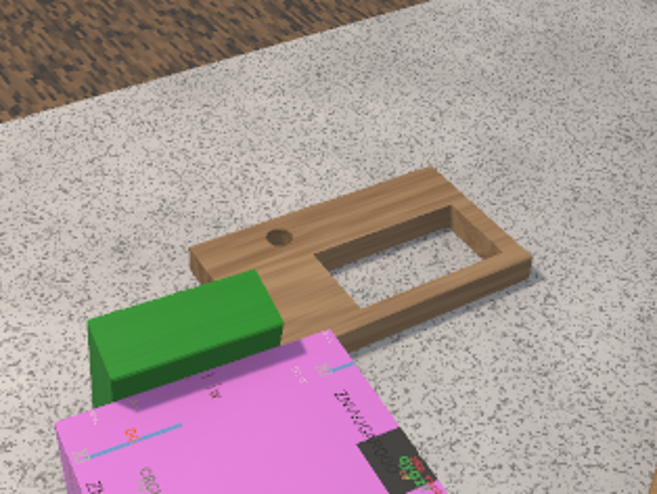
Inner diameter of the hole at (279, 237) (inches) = 0.4
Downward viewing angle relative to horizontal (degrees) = 40
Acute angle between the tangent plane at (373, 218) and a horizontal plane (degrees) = 1
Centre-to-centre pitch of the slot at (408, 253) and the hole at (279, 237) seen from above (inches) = 2.0
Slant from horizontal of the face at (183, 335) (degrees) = 12
